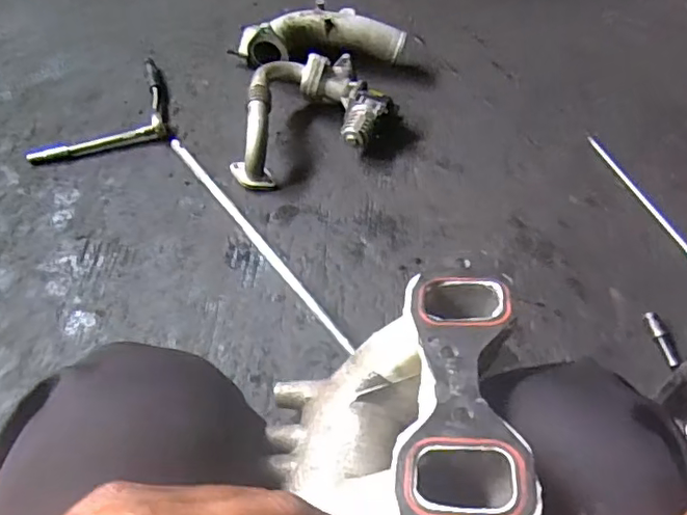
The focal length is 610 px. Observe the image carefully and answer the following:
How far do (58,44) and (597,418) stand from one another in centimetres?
123.3

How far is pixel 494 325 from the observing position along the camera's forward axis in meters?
0.320

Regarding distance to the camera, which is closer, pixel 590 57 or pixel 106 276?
pixel 106 276

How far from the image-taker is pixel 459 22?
4.068 feet

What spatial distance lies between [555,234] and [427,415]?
0.734 meters

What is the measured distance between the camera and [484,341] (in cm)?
31.3

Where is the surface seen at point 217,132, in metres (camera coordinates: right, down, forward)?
(-0.215, -0.215, 1.044)

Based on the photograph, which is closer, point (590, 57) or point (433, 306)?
point (433, 306)

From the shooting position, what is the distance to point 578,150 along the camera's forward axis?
1.054m

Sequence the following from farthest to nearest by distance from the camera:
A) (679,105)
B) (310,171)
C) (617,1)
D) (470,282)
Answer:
1. (617,1)
2. (679,105)
3. (310,171)
4. (470,282)

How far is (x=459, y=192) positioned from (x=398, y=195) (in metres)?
0.103

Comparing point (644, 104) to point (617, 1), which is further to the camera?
point (617, 1)

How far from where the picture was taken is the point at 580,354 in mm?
833

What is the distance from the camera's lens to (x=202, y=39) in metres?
1.170

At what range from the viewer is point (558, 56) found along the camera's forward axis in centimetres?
120.8

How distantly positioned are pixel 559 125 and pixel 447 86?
0.214 meters

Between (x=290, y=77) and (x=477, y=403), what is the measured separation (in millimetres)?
861

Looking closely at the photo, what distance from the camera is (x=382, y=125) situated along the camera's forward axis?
3.400ft

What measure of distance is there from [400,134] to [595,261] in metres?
0.377

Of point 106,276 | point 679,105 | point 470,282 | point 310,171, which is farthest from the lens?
point 679,105

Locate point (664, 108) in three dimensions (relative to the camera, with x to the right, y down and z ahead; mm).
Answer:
(591, -275, 1121)

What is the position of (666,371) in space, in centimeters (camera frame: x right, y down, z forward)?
(42.9, 15.1, 80.8)

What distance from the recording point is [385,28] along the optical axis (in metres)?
1.078
